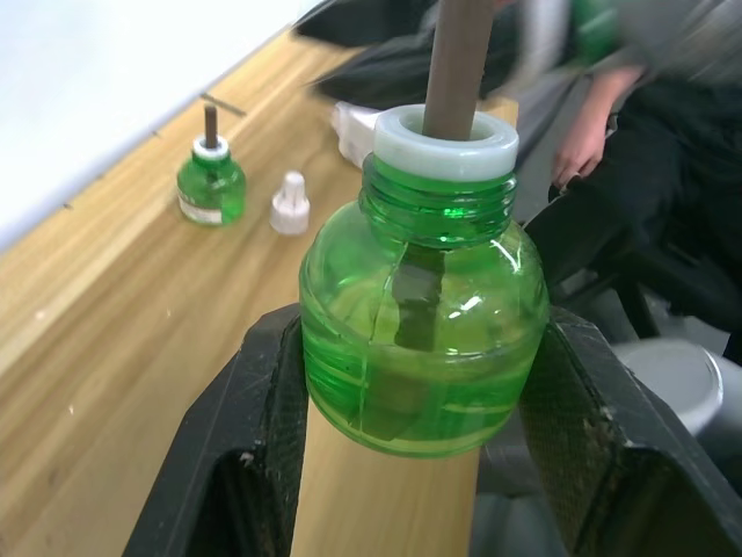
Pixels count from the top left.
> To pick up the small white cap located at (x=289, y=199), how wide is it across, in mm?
25
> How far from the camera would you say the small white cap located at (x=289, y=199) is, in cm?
30.7
